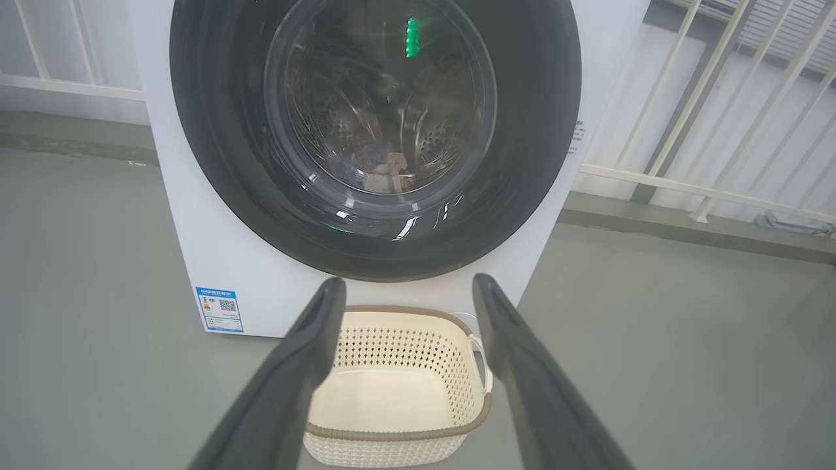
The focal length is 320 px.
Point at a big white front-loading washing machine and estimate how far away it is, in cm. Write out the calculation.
Location: (419, 125)
Endpoints: (161, 168), (577, 168)
Size in the image = 577 − 161 = 416 px
Physical size ≈ 56.8 cm
Depth = focal length × physical size / size in the image = 320 × 56.8 / 416 = 43.7 cm
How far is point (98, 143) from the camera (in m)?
0.965
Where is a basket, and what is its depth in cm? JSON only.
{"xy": [401, 397], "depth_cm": 56.4}
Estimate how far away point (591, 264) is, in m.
1.085
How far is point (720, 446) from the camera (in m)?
0.557
